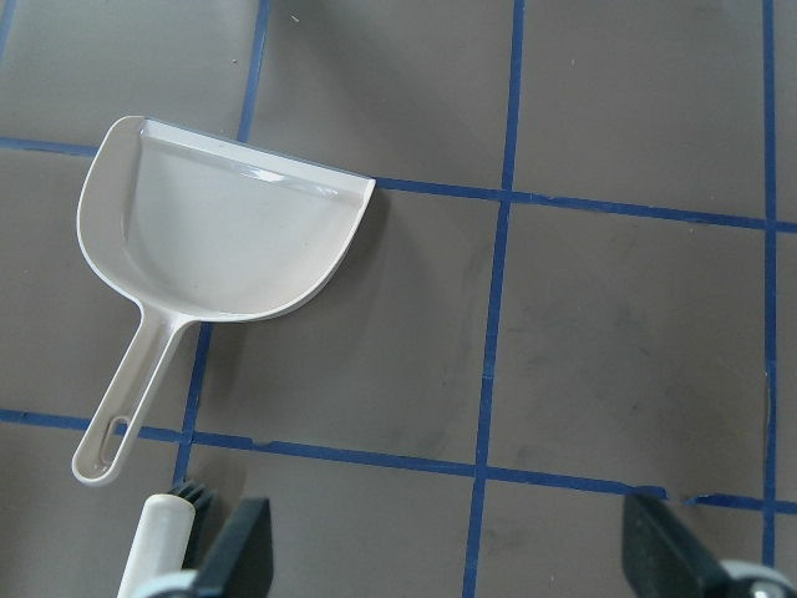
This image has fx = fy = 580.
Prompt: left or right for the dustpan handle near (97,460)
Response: Should be left.

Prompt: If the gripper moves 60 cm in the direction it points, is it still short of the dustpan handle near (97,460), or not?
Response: no

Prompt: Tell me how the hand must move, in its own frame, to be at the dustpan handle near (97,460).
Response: You'd move 22.8 cm left, 7.9 cm down and 24.3 cm forward.

